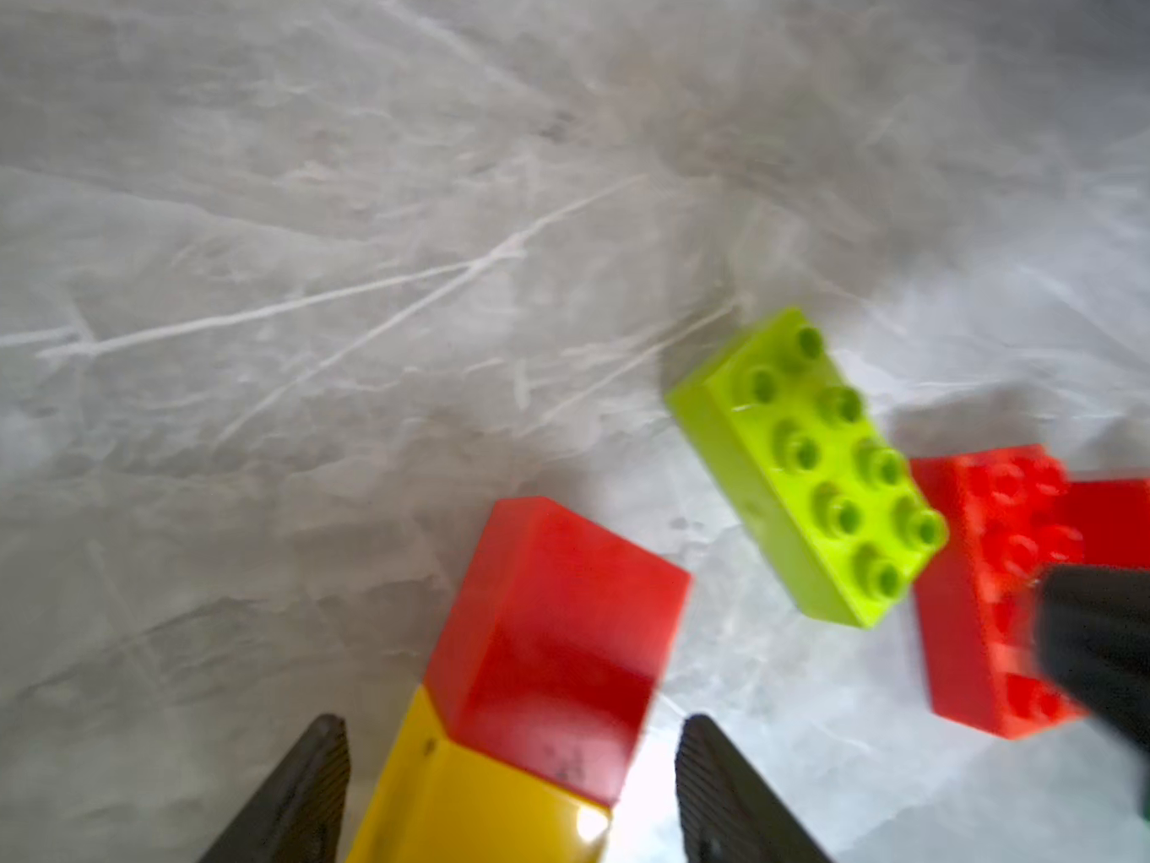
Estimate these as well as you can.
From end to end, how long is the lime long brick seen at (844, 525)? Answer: My estimate is 0.064 m.
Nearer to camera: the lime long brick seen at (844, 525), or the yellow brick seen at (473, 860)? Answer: The yellow brick is in front.
